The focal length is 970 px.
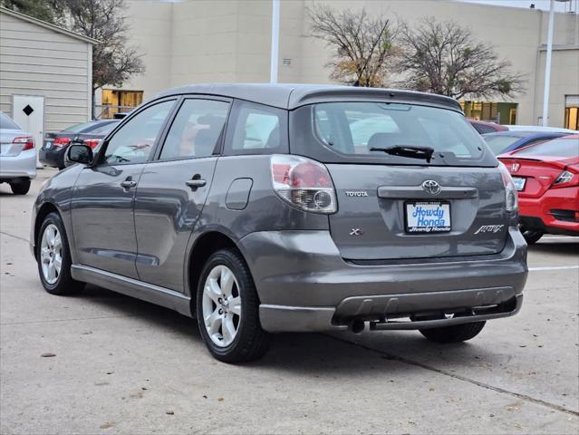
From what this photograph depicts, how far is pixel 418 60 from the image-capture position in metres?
53.0

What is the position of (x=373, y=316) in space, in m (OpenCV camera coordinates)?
(0.46, 0.54, 5.32)

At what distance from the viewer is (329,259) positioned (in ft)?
16.9

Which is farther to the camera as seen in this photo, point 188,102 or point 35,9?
point 35,9

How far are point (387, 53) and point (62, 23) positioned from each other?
1788 centimetres

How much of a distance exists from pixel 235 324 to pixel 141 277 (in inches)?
44.2

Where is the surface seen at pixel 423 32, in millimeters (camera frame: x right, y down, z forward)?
(7783, -10754, 56469)

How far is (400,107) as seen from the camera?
5809mm

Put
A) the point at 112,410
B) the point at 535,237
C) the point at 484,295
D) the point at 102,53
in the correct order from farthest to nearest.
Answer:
the point at 102,53, the point at 535,237, the point at 484,295, the point at 112,410

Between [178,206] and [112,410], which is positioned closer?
[112,410]

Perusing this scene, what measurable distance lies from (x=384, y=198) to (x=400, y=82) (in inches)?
2001

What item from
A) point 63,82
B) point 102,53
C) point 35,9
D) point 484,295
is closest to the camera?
point 484,295

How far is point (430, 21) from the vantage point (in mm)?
62844

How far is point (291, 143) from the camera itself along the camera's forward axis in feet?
17.5

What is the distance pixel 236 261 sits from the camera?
18.0 feet

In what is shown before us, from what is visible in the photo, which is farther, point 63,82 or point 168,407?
point 63,82

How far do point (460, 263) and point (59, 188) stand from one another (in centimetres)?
348

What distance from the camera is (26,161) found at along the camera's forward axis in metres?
17.0

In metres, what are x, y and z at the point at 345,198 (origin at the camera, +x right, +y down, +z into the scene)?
(0.30, -0.11, 5.25)

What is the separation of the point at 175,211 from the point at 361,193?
1337mm

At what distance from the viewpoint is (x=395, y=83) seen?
55.4 m

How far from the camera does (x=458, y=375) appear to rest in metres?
5.60

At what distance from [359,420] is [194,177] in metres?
1.99
